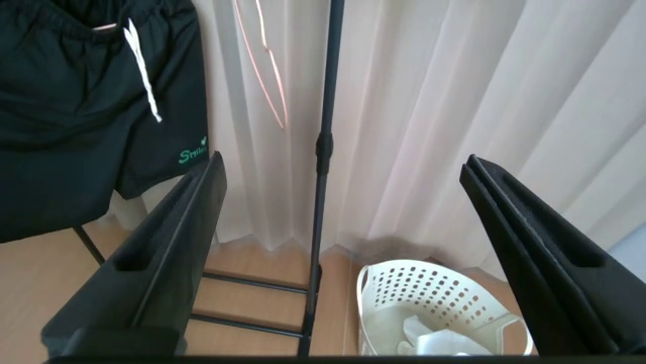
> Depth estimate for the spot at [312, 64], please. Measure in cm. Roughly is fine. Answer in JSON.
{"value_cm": 78}
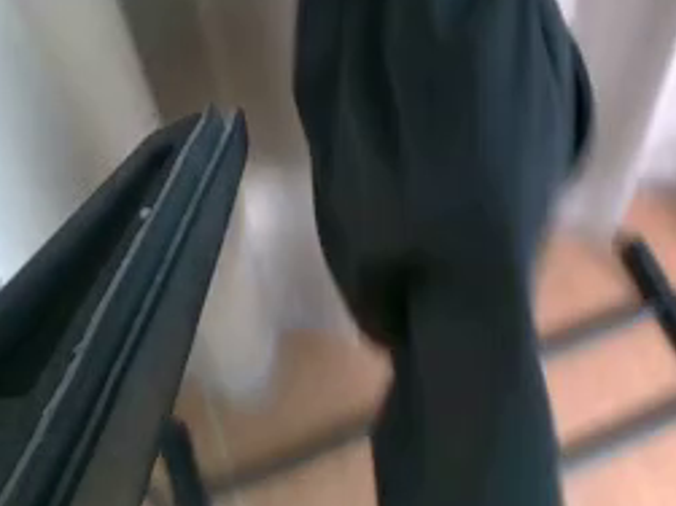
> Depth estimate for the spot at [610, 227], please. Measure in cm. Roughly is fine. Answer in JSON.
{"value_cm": 137}
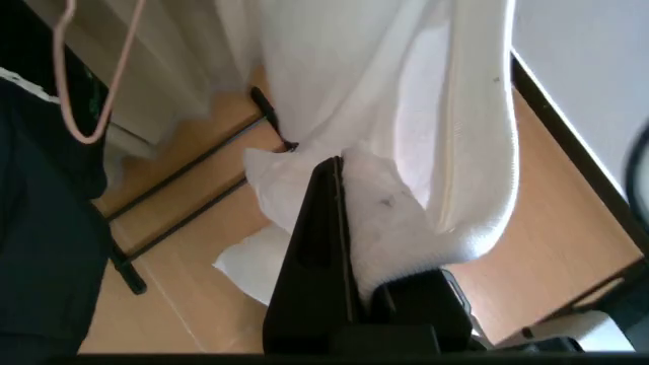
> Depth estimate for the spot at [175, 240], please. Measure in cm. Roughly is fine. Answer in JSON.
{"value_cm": 121}
